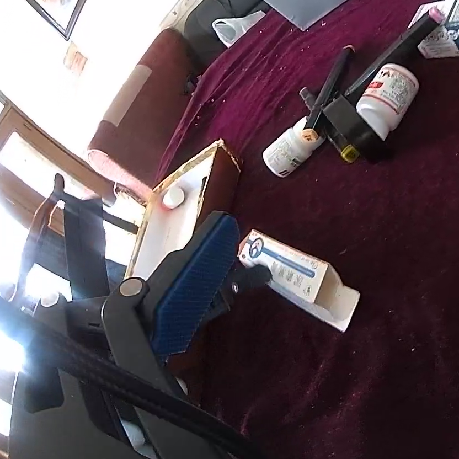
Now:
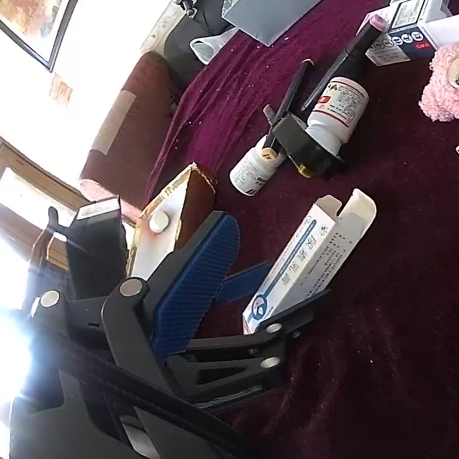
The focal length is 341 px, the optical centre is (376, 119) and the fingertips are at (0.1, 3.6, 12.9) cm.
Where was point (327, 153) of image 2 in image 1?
[377, 138]
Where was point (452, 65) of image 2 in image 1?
out of view
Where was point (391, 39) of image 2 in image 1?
[447, 33]
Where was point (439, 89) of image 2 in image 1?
out of view
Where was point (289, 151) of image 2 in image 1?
[339, 132]
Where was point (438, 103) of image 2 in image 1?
out of view
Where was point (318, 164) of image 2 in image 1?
[364, 148]
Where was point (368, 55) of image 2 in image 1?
[420, 47]
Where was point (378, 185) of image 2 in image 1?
[427, 173]
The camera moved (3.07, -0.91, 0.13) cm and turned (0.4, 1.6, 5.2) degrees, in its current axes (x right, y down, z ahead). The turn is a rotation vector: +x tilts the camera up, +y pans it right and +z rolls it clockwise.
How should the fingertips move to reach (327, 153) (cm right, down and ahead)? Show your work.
Match in image 1: (377, 138)
Lens distortion: small
With the camera's turn undone = (377, 138) rotated by (-0.4, -1.6, -5.2) degrees = (369, 141)
Parallax in x = 369 − 327 = 42 px
Pixels from centre = 369 − 376 = -7 px
Depth = (focal length × move right − pixels from centre × move ahead) ÷ parallax = (341 × 3.07 − (-7) × 0.13) ÷ 42 = (1046.87 − (-0.91)) ÷ 42 = 1047.78 ÷ 42 = 24.9 cm
Right of the camera = (x − centre x) × depth ÷ focal length = (327 − 376) × 24.9 ÷ 341 = -3.6 cm
Down from the camera = (y − centre y) × depth ÷ focal length = (153 − 119) × 24.9 ÷ 341 = 2.5 cm
Offset = (right, down, depth) − fingertips = (-3.6, 2.5, 24.9) − (0.1, 3.6, 12.9) = (-3.7, -1.1, 12.0) cm
Would the fingertips close on that exact spot? no
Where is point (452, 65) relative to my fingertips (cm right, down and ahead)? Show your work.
Match in image 1: out of view, so can't triangulate
Estimated depth ≈ 20.4 cm
Right of the camera = (x − centre x) × depth ÷ focal length = (452 − 376) × 20.4 ÷ 341 = 4.5 cm
Down from the camera = (y − centre y) × depth ÷ focal length = (65 − 119) × 20.4 ÷ 341 = -3.2 cm
Offset = (right, down, depth) − fingertips = (4.5, -3.2, 20.4) − (0.1, 3.6, 12.9) = (4.4, -6.8, 7.5) cm
Would the fingertips close on that exact spot? no
